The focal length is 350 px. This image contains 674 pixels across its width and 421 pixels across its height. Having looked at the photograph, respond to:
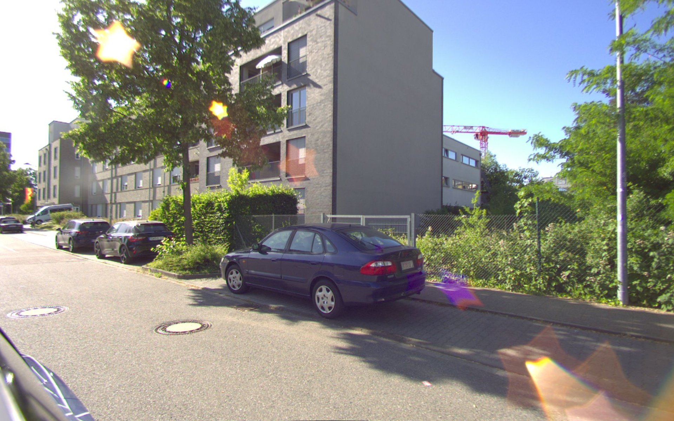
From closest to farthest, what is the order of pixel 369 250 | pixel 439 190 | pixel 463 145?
pixel 369 250
pixel 439 190
pixel 463 145

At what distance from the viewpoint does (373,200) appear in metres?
21.5

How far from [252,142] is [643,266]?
8.57 meters

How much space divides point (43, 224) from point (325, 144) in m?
45.4

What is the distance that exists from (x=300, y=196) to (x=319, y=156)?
344cm

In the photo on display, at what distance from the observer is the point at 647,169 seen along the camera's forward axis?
28.1 ft

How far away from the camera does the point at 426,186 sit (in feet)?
88.4

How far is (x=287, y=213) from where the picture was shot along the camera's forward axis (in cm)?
1622

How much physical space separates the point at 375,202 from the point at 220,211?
10.1 metres

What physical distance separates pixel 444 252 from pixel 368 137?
1313 cm

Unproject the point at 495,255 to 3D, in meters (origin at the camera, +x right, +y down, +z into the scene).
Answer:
(3.85, 1.07, 8.24)

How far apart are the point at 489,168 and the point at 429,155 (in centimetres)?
2520

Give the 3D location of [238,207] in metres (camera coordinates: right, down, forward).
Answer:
(-3.79, -0.07, 14.23)

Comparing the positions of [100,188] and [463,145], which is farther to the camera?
[100,188]

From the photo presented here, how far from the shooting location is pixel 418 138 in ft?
85.8

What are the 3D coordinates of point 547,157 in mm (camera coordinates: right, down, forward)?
(6085, -1416, 9883)

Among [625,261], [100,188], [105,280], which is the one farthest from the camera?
[100,188]

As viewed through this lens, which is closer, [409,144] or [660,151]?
[660,151]

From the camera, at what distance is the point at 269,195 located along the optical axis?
608 inches

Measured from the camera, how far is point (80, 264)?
11.8 m

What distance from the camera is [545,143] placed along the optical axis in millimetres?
9731

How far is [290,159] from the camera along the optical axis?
20.9 m

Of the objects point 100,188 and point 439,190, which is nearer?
point 439,190
